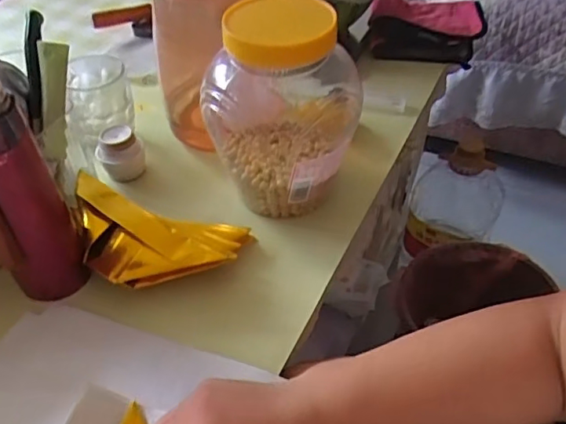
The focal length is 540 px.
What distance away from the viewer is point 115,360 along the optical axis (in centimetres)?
42.1

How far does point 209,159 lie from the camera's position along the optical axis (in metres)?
0.62

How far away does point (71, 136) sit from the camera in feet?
1.96

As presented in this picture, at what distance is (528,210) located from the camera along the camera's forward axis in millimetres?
1326

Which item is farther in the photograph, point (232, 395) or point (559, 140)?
point (559, 140)

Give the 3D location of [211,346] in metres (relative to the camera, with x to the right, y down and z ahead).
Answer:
(-0.061, 0.115, 0.446)

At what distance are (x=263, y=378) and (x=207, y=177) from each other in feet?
0.84

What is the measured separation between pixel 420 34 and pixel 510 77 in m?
0.46

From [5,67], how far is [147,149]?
0.17 m

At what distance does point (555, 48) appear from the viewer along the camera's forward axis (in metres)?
1.09

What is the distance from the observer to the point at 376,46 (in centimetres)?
79.4

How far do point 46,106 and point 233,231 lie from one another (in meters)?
0.22

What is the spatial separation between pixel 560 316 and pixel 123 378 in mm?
328

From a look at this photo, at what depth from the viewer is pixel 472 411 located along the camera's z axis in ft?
1.19

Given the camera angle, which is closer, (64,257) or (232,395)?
(232,395)

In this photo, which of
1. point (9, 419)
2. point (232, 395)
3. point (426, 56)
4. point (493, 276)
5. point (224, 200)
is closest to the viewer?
point (232, 395)

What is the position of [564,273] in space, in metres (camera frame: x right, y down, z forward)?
(0.695, 0.155, 1.327)

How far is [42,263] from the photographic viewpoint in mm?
454

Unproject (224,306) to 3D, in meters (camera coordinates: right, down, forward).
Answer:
(-0.053, 0.085, 0.472)

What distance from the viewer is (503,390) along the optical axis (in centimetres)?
35.8

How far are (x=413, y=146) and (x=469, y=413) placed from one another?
0.42 meters

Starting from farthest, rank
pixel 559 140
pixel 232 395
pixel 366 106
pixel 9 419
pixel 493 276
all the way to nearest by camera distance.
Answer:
1. pixel 559 140
2. pixel 493 276
3. pixel 366 106
4. pixel 9 419
5. pixel 232 395

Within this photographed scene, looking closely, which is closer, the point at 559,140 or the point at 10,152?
the point at 10,152
